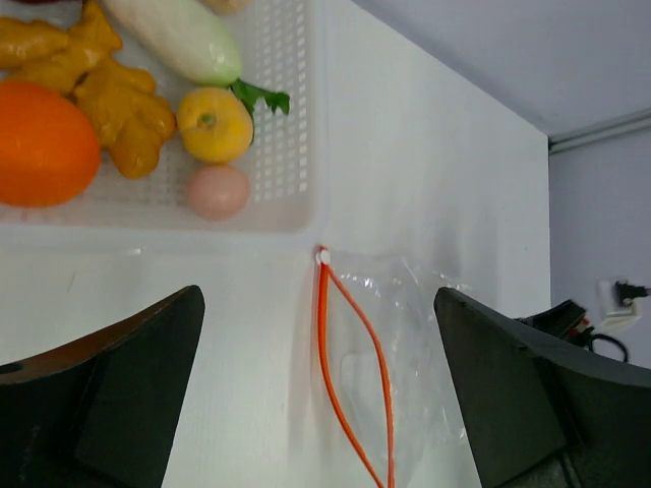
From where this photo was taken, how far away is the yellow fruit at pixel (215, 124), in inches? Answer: 12.1 in
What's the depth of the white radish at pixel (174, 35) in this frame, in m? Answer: 0.305 m
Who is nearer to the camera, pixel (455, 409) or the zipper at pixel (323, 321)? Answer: the zipper at pixel (323, 321)
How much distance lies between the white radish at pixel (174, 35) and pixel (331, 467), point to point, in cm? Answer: 43.0 cm
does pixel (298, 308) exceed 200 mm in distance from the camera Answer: yes
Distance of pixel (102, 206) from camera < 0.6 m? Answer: yes
